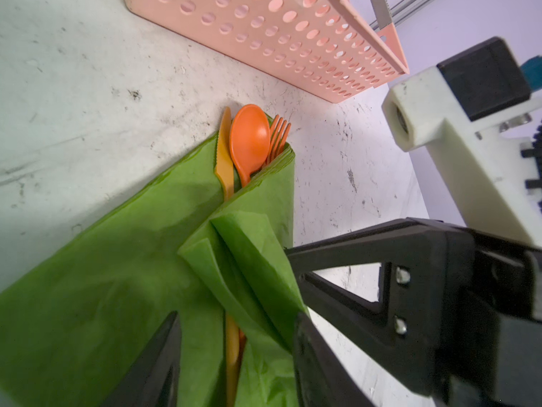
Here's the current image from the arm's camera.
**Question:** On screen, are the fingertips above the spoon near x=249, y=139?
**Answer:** No

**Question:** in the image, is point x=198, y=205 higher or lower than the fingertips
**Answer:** Higher

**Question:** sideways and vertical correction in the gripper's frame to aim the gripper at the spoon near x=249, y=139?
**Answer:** 0.8 centimeters right / 4.1 centimeters up

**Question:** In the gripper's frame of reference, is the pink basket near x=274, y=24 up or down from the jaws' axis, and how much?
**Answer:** 10.7 centimeters up

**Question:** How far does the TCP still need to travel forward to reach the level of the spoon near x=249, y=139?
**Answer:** 10.2 centimeters

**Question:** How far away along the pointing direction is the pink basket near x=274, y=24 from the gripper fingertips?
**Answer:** 13.4 centimeters

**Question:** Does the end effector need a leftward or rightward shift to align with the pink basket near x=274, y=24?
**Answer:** Right

